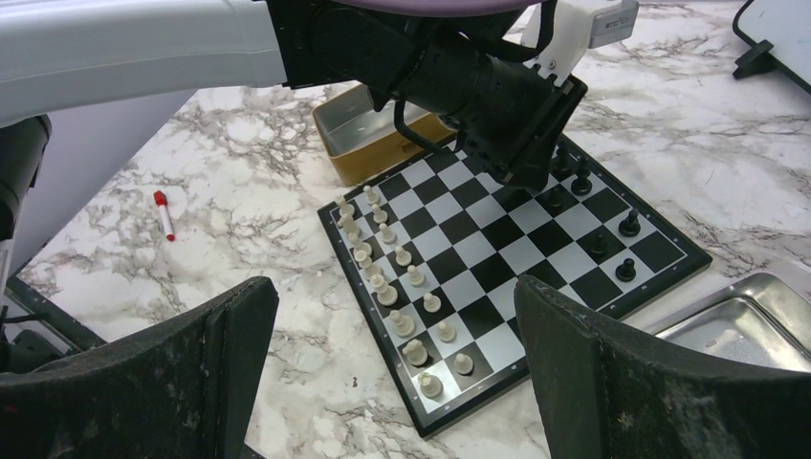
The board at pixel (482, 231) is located 280 mm from the end effector's fingertips.
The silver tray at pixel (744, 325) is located 321 mm from the end effector's fingertips.
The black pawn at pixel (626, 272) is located 276 mm from the end effector's fingertips.
